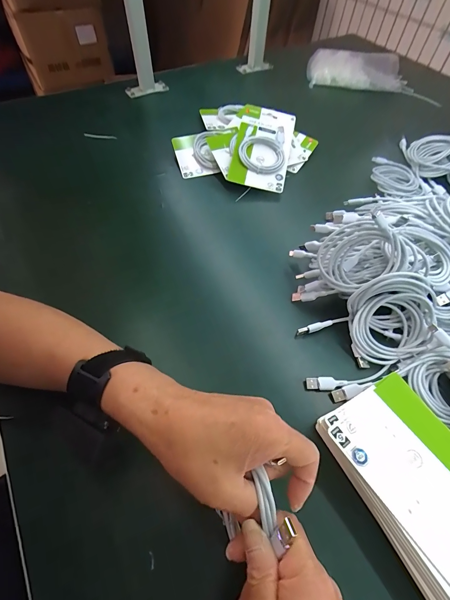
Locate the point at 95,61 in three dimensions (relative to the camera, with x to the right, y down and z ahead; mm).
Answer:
(-619, -1139, 1418)

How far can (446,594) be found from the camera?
222 mm

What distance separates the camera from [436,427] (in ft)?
0.933

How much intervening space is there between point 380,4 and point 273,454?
2.485 feet

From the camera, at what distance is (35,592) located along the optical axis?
0.231m

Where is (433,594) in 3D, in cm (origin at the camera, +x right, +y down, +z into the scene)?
(16.2, 22.9, 23.1)

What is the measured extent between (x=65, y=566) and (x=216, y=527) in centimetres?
12.5

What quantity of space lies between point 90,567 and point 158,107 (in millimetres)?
779

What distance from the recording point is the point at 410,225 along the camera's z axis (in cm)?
34.8

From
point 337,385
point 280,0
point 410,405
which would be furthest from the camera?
point 280,0

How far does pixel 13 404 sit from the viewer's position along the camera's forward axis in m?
0.308

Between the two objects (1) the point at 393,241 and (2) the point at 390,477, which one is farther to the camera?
(1) the point at 393,241

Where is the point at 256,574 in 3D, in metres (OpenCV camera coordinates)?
(0.022, 0.187, 0.202)

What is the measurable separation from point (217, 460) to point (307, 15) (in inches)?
65.00

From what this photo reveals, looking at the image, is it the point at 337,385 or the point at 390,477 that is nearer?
the point at 390,477

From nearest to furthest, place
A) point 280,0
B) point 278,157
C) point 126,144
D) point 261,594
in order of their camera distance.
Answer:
point 261,594, point 278,157, point 126,144, point 280,0

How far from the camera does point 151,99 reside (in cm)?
68.6

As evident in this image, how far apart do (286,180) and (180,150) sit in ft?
0.672

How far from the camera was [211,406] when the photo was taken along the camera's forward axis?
232mm

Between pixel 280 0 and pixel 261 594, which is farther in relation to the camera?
pixel 280 0

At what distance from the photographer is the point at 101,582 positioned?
0.241 metres

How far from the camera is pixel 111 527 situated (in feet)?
0.851

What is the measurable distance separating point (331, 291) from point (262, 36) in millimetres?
658
